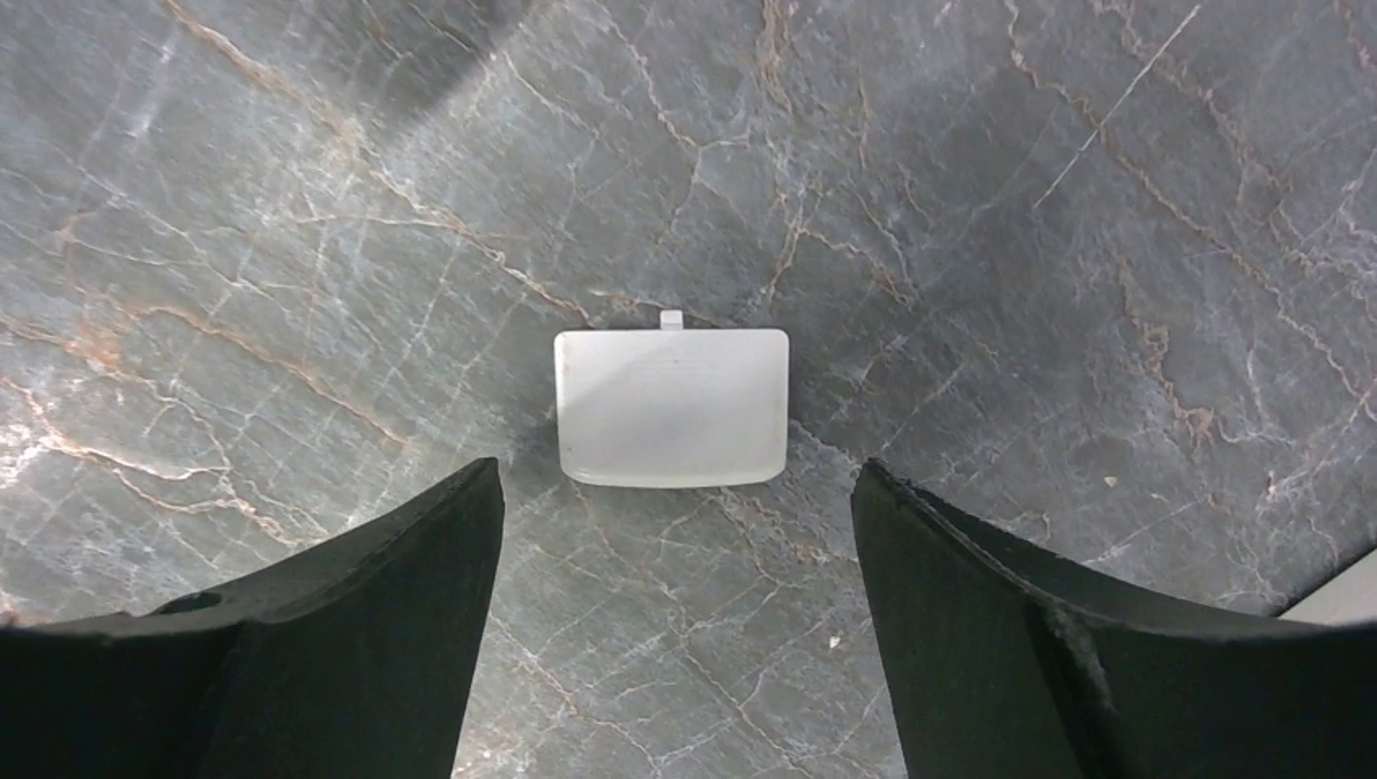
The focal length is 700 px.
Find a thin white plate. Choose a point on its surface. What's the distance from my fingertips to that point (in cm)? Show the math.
Where the fingertips would meet: pixel (677, 471), depth ≈ 15.0 cm
Thin white plate: pixel (671, 393), depth ≈ 15.3 cm
Forward = object depth − fingertip depth = 15.3 − 15.0 = 0.3 cm
Right of the fingertips ≈ -0.1 cm
Down from the fingertips ≈ -1.6 cm
Straight-line distance = √(forward² + right² + down²) = √(0.3² + (-0.1)² + (-1.6)²) = 1.6 cm
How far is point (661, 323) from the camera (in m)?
0.148
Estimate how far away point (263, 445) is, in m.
0.158
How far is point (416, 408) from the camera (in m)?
0.155
